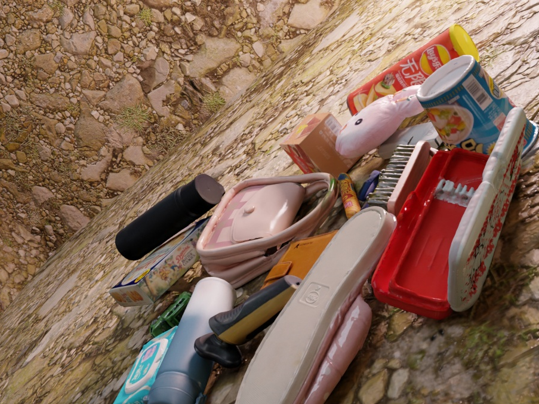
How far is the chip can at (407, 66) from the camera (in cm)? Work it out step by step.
Edges: (346, 98), (474, 42)
Actual span across the view ≈ 22.9 cm
Span in the image = √((474 − 346)² + (98 − 42)²) = 140 px
Focal length ≈ 550 px
Depth = focal length × actual span / span in the image = 550 × 22.9 / 140 = 90.0 cm
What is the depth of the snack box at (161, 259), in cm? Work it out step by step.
Edges: (117, 303), (208, 219)
Actual span across the view ≈ 21.8 cm
Span in the image = √((208 − 117)² + (303 − 219)²) = 124 px
Depth = focal length × actual span / span in the image = 550 × 21.8 / 124 = 96.7 cm
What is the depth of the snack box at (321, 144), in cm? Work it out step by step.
Edges: (301, 121), (346, 172)
Actual span across the view ≈ 11.4 cm
Span in the image = √((346 − 301)² + (172 − 121)²) = 68 px
Depth = focal length × actual span / span in the image = 550 × 11.4 / 68 = 92.2 cm
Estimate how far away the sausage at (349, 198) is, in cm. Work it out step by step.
Edges: (342, 173), (353, 215)
Actual span across the view ≈ 6.3 cm
Span in the image = √((353 − 342)² + (215 − 173)²) = 43 px
Depth = focal length × actual span / span in the image = 550 × 6.3 / 43 = 80.6 cm
